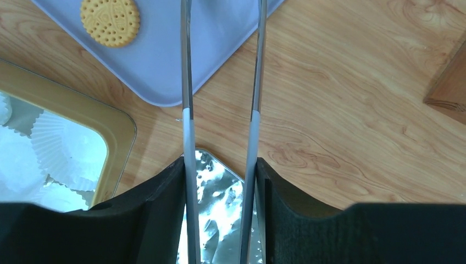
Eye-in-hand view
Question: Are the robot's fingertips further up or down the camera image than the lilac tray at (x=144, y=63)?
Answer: down

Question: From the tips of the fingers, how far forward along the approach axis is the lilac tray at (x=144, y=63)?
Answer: 108 mm

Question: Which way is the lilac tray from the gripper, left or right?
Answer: left

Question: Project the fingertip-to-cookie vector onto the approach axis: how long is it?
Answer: 122 mm

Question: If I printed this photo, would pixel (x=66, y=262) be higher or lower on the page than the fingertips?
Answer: lower

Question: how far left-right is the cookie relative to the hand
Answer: 98 mm left

